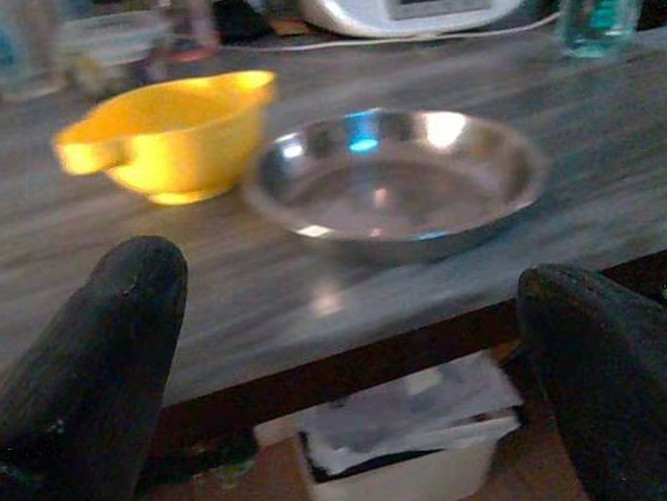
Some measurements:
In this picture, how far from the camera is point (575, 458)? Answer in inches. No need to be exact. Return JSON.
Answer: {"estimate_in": 3}
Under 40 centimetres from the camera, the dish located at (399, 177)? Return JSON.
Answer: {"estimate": true}
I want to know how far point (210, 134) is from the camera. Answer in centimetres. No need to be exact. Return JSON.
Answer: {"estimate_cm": 28}
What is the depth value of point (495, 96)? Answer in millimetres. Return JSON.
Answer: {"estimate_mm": 440}
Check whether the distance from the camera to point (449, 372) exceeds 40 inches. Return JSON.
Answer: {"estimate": false}
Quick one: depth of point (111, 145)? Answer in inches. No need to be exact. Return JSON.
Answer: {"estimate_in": 11}
